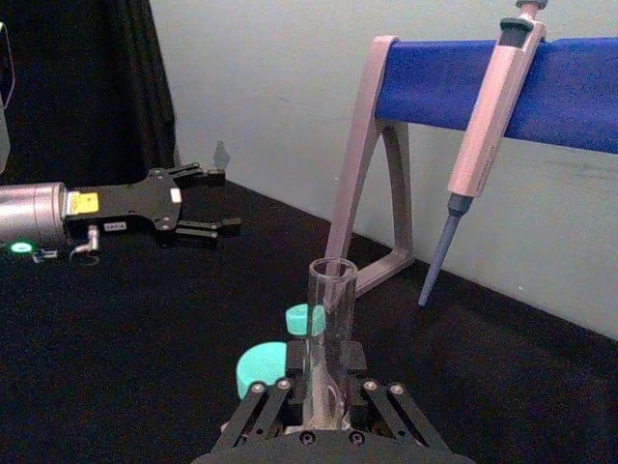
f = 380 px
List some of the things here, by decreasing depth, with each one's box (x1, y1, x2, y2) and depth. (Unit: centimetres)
- black curtain: [0, 0, 175, 186]; 83.8 cm
- pipette: [419, 0, 548, 306]; 24.3 cm
- turquoise round lid: [286, 304, 325, 336]; 21.4 cm
- turquoise round lid: [237, 342, 287, 399]; 18.8 cm

